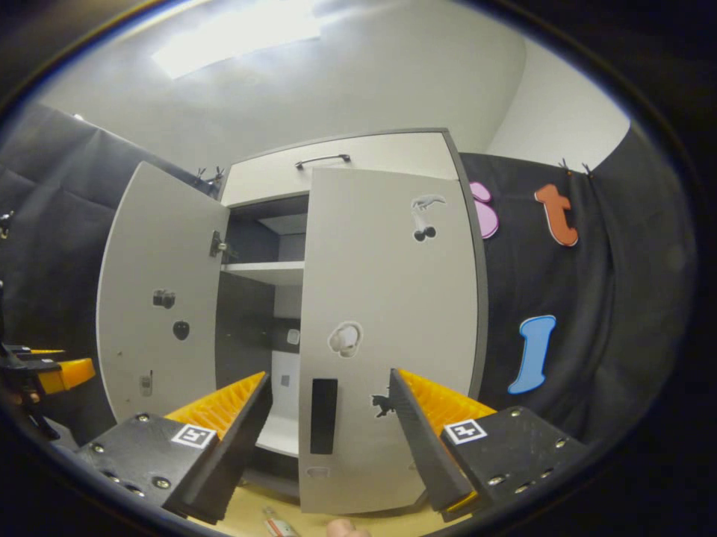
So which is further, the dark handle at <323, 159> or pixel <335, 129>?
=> pixel <335, 129>
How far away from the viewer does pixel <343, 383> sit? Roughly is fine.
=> 0.28 m
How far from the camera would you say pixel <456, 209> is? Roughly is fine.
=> 0.35 m
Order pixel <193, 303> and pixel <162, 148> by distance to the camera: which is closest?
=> pixel <193, 303>
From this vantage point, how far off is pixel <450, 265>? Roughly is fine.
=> 0.33 m
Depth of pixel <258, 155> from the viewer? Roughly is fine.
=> 0.47 m
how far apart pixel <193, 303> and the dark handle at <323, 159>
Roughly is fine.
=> 0.39 m
